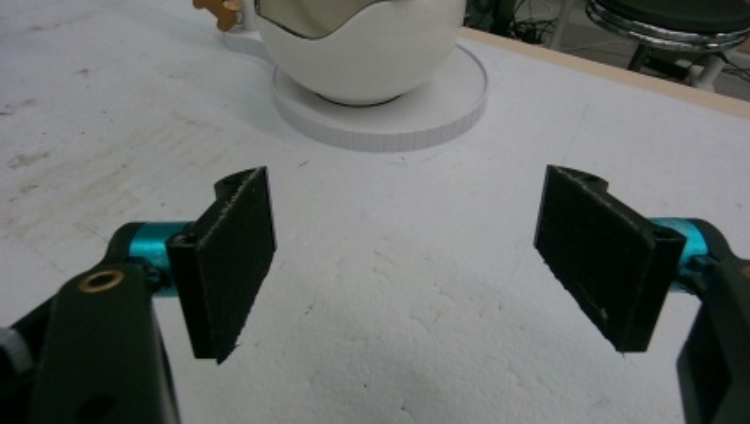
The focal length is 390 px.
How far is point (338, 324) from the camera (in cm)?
17.2
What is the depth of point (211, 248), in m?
0.076
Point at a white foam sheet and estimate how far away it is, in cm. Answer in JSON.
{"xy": [418, 325], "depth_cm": 17.2}
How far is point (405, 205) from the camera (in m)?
0.222
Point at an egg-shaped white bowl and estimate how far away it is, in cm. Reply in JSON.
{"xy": [359, 53], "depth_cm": 21.1}
